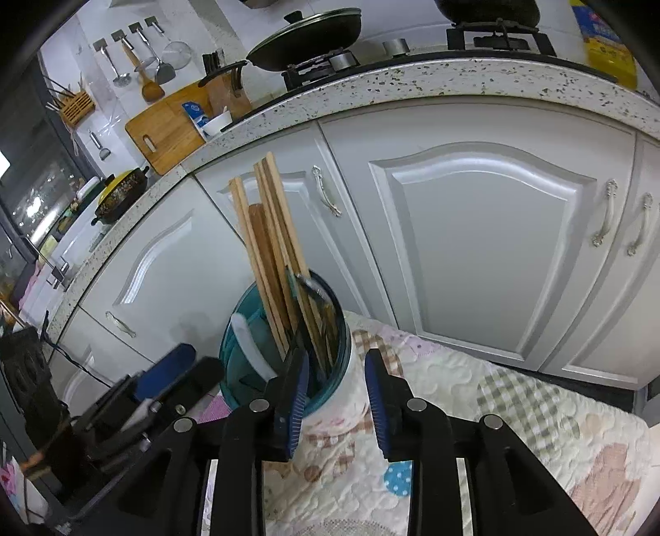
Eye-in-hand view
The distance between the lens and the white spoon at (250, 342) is 6.9 inches.
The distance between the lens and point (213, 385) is 5.1 inches.
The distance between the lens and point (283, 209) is 6.7 inches.
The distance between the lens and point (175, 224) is 22.3 inches.
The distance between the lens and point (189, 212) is 23.2 inches.
